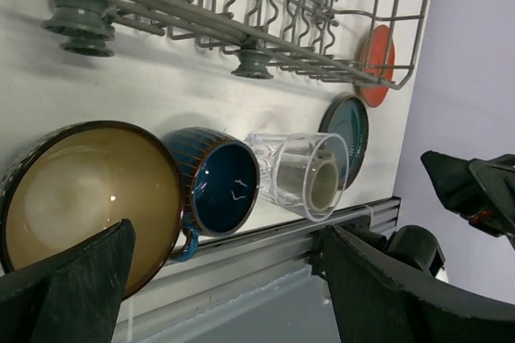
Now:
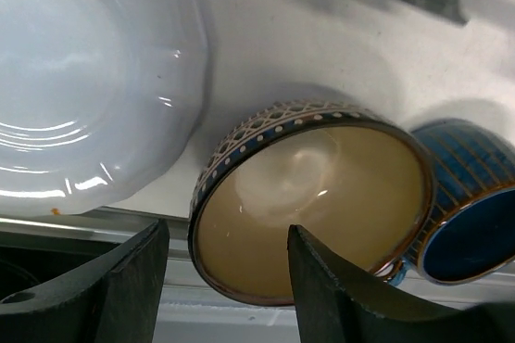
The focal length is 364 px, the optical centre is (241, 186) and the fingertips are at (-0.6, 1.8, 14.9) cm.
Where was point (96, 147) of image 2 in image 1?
out of view
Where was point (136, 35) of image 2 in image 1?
out of view
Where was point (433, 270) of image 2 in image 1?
[214, 227]
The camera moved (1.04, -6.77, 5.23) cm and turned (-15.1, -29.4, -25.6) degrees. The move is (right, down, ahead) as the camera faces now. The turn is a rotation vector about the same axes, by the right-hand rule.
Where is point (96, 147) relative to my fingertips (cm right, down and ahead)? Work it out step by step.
Same point in image 1: out of view, so can't triangulate
Depth: about 16.8 cm
Right of the camera = (x - centre x) * depth / focal length = (96 - 241) * 16.8 / 364 = -6.7 cm
Down from the camera = (y - centre y) * depth / focal length = (147 - 186) * 16.8 / 364 = -1.8 cm
From the fingertips = (right, down, depth) - fingertips = (-6.7, -1.8, 16.8) - (-0.6, 1.8, 14.9) = (-6.1, -3.6, 1.9) cm
Would the fingertips close on that exact spot? no
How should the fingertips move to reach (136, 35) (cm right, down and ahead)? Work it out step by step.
Same point in image 1: out of view, so can't triangulate
Depth: about 14.0 cm
Right of the camera = (x - centre x) * depth / focal length = (136 - 241) * 14.0 / 364 = -4.0 cm
Down from the camera = (y - centre y) * depth / focal length = (35 - 186) * 14.0 / 364 = -5.8 cm
From the fingertips = (right, down, depth) - fingertips = (-4.0, -5.8, 14.0) - (-0.6, 1.8, 14.9) = (-3.4, -7.6, -0.9) cm
Would the fingertips close on that exact spot? no
